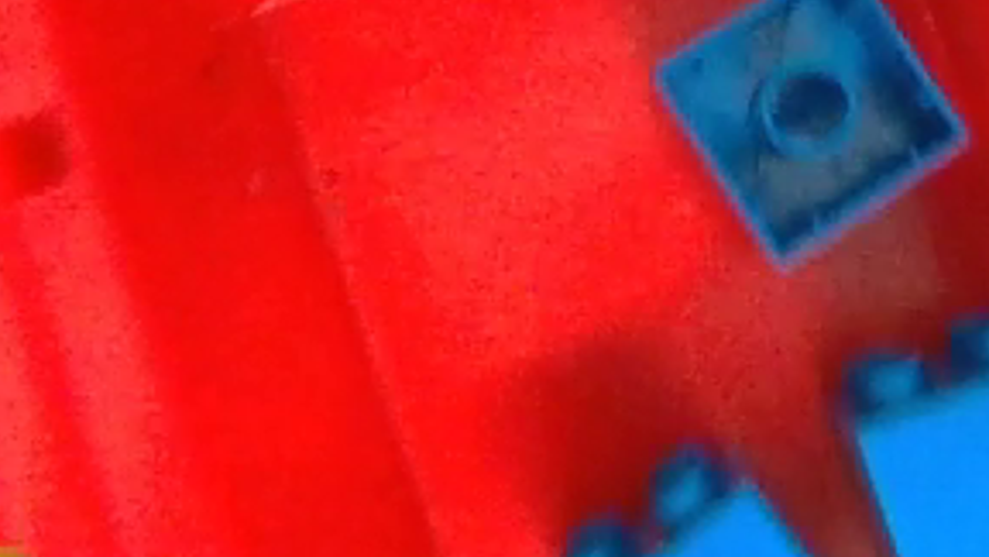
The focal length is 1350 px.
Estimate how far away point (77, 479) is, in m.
0.125
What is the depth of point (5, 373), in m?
0.125
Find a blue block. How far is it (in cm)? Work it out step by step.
Location: (808, 104)
Edge pixels: (746, 11), (878, 209)
Apparent size = sqrt((878 - 746)^2 + (209 - 11)^2) = 238 px
Physical size ≈ 3.3 cm
Distance = focal length * physical size / apparent size = 1350 * 3.3 / 238 = 18.7 cm
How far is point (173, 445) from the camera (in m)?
0.125
